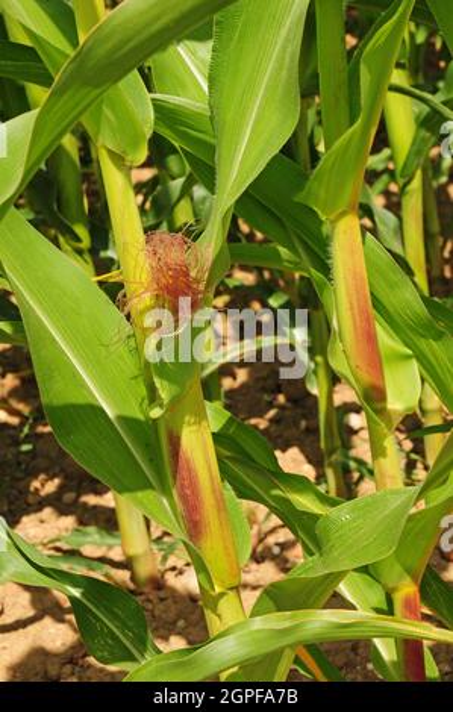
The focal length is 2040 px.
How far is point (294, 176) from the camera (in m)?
1.734
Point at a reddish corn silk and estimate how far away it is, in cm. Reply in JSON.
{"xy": [174, 270], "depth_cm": 154.6}
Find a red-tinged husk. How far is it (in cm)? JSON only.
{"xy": [200, 485], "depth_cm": 159.6}
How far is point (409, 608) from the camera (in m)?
1.723
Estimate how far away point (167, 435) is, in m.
1.592
